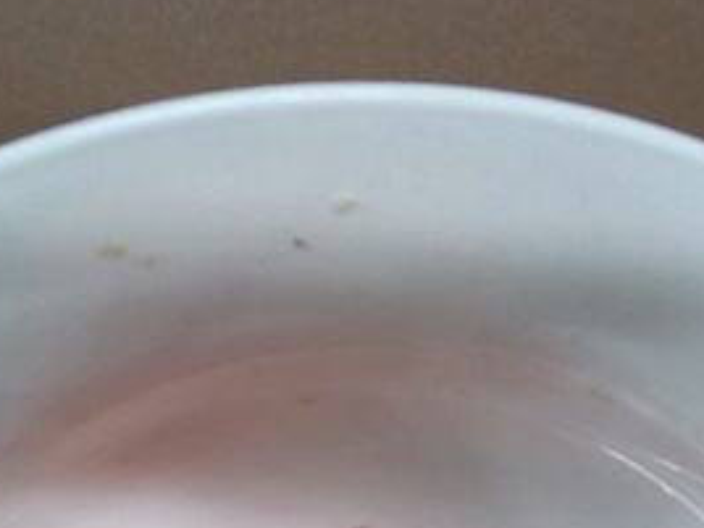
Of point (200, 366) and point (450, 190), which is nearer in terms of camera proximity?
point (450, 190)

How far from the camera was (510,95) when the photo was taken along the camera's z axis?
0.456 feet

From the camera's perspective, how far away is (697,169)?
11.2cm

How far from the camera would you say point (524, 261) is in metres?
0.124

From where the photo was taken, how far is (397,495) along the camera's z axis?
0.476 ft

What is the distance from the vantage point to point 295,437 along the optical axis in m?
0.142

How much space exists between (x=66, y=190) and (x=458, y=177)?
0.139 feet

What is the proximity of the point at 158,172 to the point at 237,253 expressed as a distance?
0.016 meters

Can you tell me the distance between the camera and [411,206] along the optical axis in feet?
0.390

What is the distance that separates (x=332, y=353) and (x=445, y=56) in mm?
42

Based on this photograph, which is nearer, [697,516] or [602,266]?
[602,266]

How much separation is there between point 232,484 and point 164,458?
0.034 ft

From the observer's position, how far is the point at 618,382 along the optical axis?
13.8 centimetres

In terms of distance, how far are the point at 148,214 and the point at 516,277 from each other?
0.147 feet

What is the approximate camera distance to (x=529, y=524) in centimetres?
14.7

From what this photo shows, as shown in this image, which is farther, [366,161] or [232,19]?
[232,19]

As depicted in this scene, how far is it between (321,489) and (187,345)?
0.098 feet

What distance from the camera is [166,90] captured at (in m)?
0.137

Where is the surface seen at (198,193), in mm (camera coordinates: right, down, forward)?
(-17, -8, 115)

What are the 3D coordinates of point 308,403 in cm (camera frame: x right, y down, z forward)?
(-0.6, 1.9, 14.1)

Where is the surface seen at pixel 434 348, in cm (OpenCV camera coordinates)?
(1.1, 1.1, 13.8)
